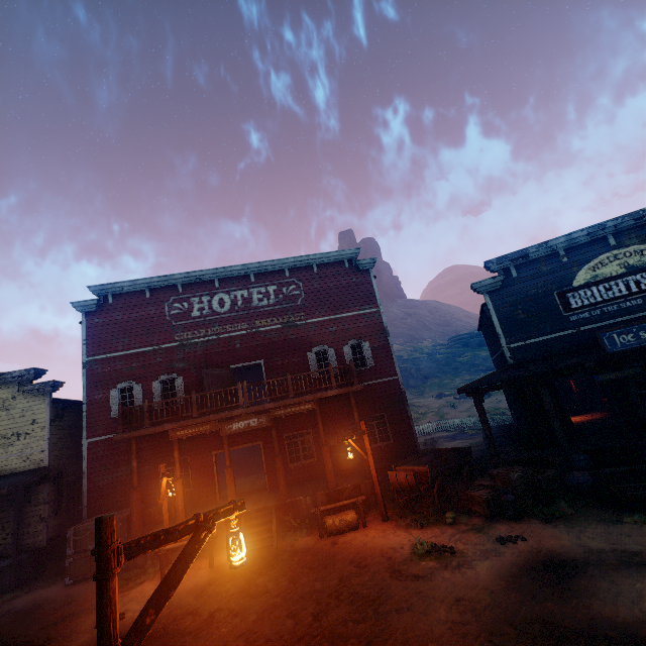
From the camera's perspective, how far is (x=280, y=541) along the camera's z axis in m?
11.4

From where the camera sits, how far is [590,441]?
11656 mm

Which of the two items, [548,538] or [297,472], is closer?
[548,538]

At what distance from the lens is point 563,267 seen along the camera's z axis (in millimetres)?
13625

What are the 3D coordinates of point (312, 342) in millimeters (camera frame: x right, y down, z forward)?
(-584, 1085, 17812)

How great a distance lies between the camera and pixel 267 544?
10.9m

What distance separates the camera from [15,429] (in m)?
15.2

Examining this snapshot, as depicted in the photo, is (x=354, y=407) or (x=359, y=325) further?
(x=359, y=325)

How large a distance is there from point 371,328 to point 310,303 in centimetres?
379

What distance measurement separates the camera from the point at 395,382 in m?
17.6

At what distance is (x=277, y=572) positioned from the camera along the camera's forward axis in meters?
9.09

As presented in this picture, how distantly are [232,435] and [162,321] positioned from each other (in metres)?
7.17

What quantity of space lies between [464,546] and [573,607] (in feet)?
9.93

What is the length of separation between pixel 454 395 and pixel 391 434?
27.9 meters

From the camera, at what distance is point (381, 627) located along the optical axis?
19.6 ft

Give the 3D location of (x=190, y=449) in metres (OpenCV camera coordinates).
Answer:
(-6.45, 6.16, 15.70)

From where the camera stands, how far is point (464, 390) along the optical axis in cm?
1235

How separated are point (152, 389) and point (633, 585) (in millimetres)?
17644

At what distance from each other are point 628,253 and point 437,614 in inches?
574

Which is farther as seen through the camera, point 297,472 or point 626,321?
point 297,472

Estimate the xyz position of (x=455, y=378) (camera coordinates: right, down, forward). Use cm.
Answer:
(2051, 850, 4991)

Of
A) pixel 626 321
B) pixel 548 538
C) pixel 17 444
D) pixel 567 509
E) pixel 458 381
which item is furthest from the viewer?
pixel 458 381

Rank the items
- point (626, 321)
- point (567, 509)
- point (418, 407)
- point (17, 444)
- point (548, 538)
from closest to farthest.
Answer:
1. point (548, 538)
2. point (567, 509)
3. point (626, 321)
4. point (17, 444)
5. point (418, 407)
